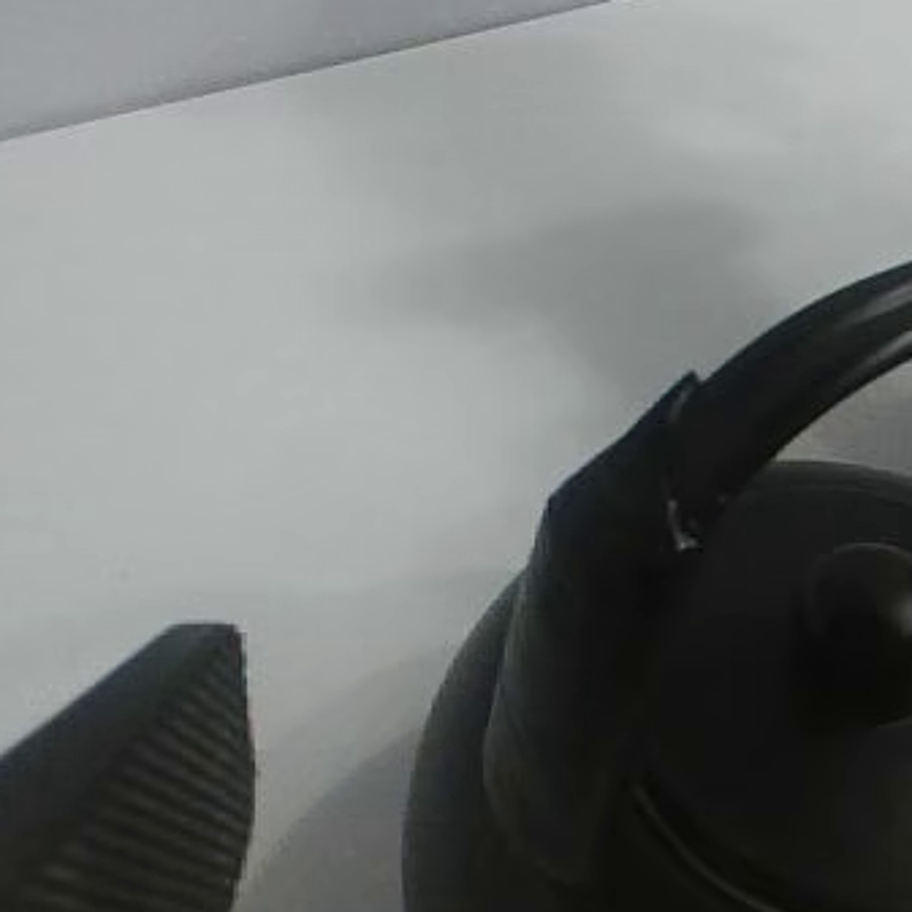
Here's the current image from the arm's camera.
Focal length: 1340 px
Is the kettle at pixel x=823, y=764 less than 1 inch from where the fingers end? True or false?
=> false
